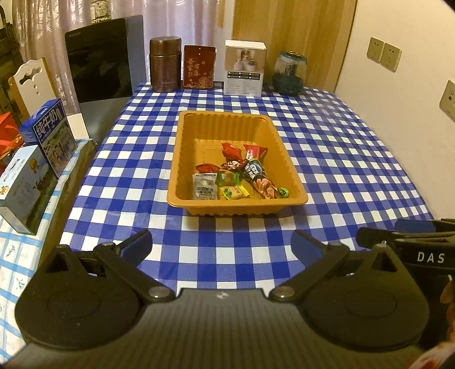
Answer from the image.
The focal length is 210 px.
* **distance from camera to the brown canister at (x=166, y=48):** 22.7 inches
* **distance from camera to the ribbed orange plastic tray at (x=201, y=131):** 19.1 inches
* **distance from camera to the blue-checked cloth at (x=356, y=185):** 16.7 inches
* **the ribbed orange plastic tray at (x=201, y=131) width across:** 8.4 inches
